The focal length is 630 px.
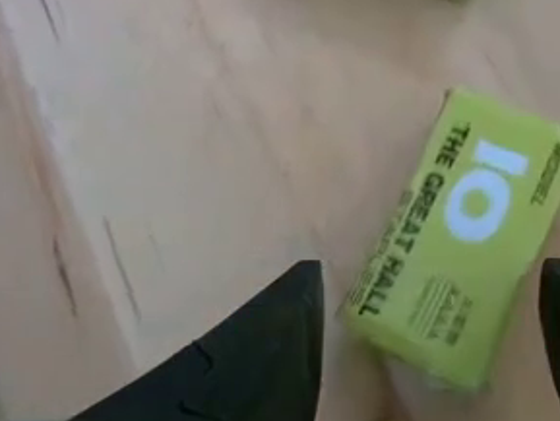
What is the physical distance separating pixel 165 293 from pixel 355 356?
0.141 ft

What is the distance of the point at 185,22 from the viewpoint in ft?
0.521

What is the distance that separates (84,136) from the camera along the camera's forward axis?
0.515 feet

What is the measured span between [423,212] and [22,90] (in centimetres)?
10.7

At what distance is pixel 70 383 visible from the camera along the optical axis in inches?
5.51

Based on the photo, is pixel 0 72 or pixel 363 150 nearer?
pixel 363 150

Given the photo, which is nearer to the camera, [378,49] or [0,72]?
[378,49]

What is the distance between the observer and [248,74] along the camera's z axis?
0.150 meters

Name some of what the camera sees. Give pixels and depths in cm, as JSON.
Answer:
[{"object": "green staple box", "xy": [464, 239], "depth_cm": 11.0}]

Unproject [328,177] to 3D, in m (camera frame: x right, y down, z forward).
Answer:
(0.011, -0.007, 0.137)

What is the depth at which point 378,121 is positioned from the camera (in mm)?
137

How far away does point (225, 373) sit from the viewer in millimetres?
70

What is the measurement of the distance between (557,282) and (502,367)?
29 mm

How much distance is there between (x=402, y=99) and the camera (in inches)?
5.38

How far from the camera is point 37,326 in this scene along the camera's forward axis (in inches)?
5.75

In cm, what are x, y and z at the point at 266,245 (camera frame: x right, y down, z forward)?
(-0.2, 0.7, 13.6)

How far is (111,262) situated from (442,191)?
0.245 ft

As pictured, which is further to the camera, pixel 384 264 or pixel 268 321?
pixel 384 264
